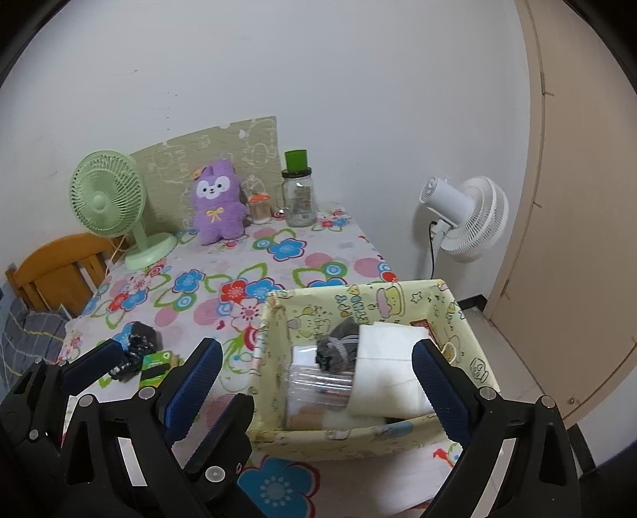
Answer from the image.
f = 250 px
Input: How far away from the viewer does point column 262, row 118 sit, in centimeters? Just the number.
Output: 56.5
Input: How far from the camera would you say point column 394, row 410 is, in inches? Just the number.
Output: 7.5
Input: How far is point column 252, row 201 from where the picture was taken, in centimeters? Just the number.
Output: 59.1
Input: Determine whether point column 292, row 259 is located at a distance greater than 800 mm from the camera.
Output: No.
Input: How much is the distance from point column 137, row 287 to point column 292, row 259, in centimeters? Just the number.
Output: 37.7
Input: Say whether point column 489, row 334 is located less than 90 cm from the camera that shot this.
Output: No.
